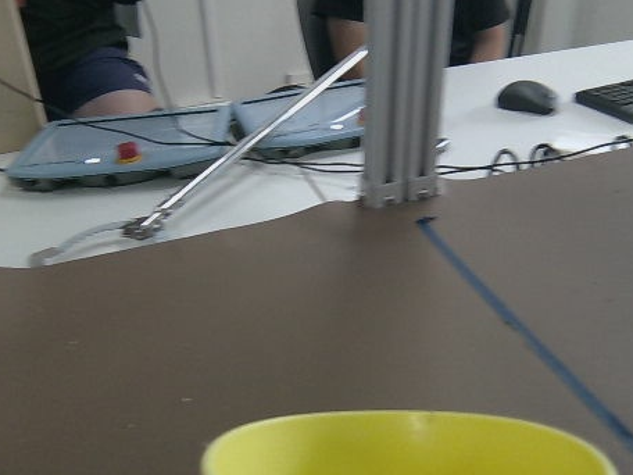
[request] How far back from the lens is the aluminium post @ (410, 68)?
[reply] 51.9 cm.
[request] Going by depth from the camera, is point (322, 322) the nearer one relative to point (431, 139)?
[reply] Yep.
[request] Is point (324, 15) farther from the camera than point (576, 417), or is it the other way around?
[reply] Point (324, 15).
